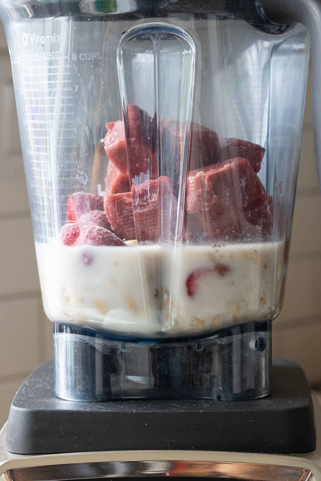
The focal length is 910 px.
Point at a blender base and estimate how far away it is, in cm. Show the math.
Position in the image: (163, 420)
Endpoints: (9, 423), (312, 418)
Apparent span = sqrt((312 - 9)^2 + (423 - 418)^2) = 303 px
True span ≈ 17.5 cm
Distance from the camera = focal length * true span / apparent span = 910 * 17.5 / 303 = 52.6 cm
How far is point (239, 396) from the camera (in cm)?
53.9
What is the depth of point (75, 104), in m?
0.521
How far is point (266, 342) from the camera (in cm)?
54.7
